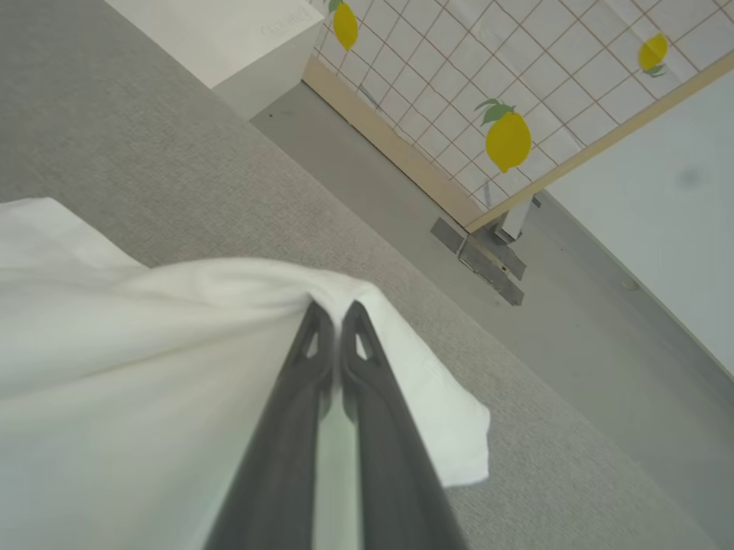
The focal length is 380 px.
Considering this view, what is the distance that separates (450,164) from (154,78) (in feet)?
1.95

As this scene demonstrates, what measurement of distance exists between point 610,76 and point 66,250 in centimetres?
63.4

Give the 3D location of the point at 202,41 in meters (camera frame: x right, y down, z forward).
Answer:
(-0.232, -0.333, 0.506)

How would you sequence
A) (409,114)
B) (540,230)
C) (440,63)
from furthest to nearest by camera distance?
1. (540,230)
2. (409,114)
3. (440,63)

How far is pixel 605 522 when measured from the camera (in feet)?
0.89

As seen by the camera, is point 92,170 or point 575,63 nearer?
point 92,170

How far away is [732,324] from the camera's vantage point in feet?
2.94

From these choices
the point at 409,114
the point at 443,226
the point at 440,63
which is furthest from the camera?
the point at 443,226

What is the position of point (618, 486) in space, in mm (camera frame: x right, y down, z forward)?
(185, 157, 295)

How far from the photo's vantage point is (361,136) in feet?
2.65

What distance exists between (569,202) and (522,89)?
0.39 meters

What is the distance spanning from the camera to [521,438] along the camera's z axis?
26.0 centimetres

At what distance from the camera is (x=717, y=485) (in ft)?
3.16

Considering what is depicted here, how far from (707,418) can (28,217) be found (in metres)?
1.41

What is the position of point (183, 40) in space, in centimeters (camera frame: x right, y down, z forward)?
(-25.3, -32.7, 49.1)

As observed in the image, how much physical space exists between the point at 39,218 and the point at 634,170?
0.92 meters

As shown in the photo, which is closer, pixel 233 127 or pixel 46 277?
pixel 46 277

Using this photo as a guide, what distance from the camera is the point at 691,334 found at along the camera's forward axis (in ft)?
3.18

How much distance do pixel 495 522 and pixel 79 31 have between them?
0.39m

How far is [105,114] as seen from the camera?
0.19 meters

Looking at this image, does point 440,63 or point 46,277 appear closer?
point 46,277

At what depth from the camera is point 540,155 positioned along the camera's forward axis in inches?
25.13

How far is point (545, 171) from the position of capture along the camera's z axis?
2.144ft
